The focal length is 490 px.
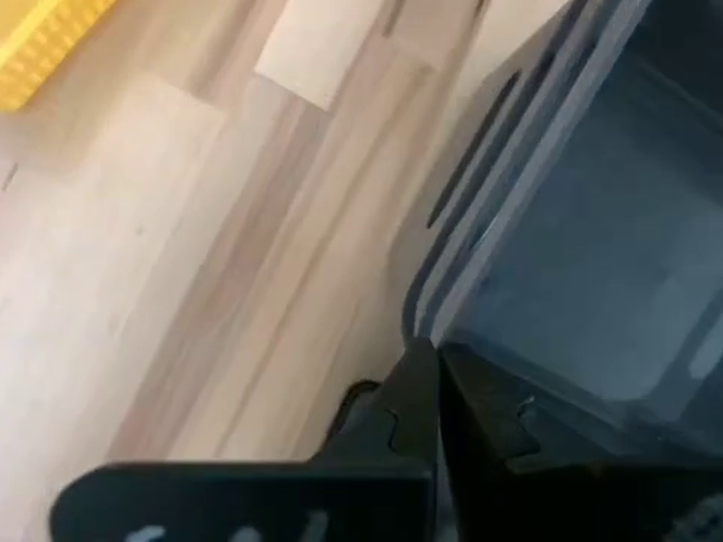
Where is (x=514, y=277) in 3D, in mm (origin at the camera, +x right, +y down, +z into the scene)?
(83, 4, 257)

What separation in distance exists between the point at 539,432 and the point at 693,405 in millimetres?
291

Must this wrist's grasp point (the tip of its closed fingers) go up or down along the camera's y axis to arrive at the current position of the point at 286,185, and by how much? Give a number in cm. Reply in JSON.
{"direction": "up", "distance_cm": 6.4}

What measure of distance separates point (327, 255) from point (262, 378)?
0.076 metres

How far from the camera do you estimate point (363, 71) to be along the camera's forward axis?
0.867 ft

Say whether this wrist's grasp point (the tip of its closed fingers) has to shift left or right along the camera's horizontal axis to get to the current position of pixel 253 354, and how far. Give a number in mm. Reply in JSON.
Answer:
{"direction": "left", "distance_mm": 75}

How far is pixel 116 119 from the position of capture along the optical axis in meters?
0.240

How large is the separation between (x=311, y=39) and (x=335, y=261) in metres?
0.117

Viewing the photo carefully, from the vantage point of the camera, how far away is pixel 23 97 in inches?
8.68

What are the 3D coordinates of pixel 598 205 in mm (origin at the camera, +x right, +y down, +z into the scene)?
(130, -36, 258)

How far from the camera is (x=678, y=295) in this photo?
27.7cm

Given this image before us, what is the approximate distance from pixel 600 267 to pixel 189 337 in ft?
0.744

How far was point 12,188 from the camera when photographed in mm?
233

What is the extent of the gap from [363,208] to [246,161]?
6.7cm

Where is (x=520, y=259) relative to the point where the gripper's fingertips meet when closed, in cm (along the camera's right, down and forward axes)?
(6.8, -2.5, 14.9)

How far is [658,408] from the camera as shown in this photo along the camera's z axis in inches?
11.23

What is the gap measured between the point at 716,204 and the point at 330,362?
238mm

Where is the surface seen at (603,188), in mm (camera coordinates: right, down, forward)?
(132, -45, 256)

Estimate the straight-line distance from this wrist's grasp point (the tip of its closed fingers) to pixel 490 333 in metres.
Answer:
0.161

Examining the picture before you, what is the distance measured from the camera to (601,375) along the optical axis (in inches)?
10.93

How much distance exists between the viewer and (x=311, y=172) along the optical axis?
0.865ft

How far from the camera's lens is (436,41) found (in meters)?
0.272
